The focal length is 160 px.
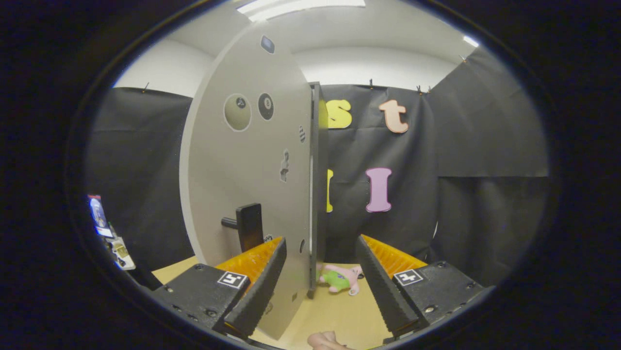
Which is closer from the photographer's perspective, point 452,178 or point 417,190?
point 452,178

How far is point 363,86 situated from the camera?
0.923 metres

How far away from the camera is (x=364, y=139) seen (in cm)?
93.1

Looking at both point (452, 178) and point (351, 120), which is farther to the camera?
point (351, 120)

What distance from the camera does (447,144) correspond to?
0.687 m

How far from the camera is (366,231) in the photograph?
3.085 feet

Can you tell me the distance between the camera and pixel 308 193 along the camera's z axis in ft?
1.471

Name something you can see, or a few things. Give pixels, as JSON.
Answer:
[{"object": "tan wooden floor", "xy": [340, 316]}, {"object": "strip light", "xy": [301, 7]}]

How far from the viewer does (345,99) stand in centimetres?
94.9

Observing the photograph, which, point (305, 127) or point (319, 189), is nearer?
point (305, 127)

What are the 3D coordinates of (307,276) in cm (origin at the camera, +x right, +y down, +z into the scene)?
(-2.8, 37.1, 45.1)

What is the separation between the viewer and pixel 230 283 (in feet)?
0.209

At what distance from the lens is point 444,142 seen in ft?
2.331

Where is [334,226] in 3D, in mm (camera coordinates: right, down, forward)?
(118, 332, 975)

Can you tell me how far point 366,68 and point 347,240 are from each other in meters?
1.691

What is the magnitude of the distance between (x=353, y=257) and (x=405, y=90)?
144.2 cm

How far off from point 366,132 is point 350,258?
38.13 inches

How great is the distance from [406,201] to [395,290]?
0.979 metres
